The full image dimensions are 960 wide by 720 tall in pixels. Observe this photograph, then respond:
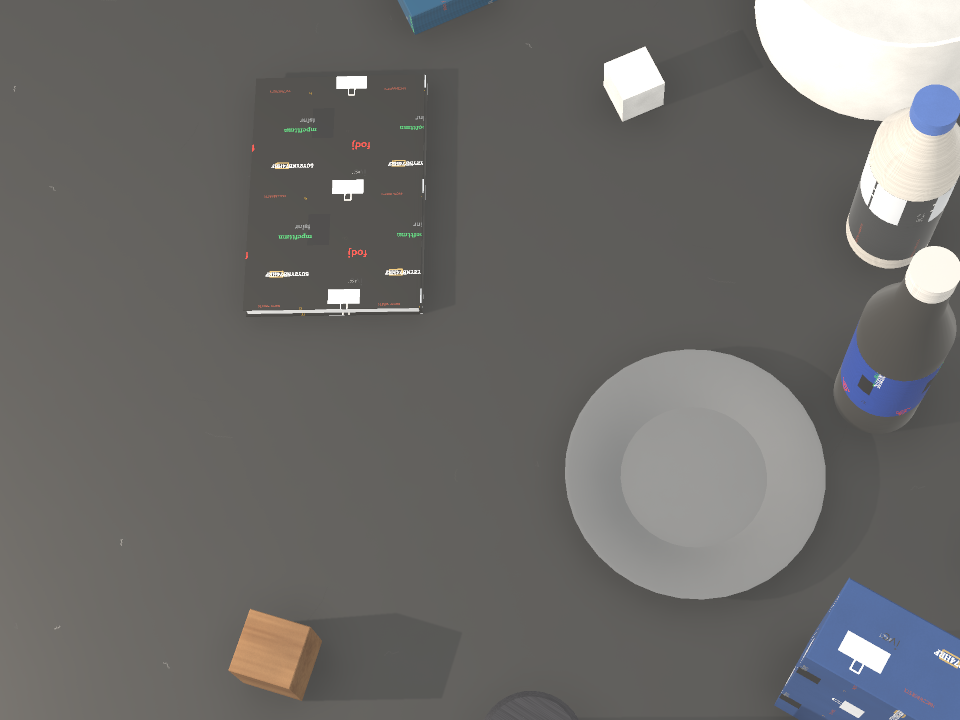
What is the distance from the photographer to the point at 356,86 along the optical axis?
1.326 m

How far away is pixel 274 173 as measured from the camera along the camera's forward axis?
4.283 ft

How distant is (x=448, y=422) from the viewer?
1.244m

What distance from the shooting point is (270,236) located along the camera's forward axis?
128.8 cm

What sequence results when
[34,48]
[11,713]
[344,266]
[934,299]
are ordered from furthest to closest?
[34,48] > [344,266] > [11,713] > [934,299]

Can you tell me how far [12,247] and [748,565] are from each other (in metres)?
0.602

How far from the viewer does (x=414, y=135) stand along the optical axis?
1309 mm

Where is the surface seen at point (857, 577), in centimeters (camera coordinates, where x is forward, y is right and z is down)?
(118.7, 26.1, 15.0)

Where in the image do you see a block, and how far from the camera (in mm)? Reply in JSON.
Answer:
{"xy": [634, 84], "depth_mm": 1288}

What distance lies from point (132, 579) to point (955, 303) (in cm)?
62.5

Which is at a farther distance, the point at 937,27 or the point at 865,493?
the point at 937,27

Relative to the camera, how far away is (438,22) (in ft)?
4.432

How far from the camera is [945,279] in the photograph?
101.1 cm

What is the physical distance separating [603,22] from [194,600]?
1.782 feet

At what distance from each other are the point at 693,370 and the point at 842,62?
0.247 metres

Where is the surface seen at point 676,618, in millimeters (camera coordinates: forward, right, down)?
(1186, 135, 178)

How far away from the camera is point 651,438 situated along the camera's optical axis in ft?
4.023
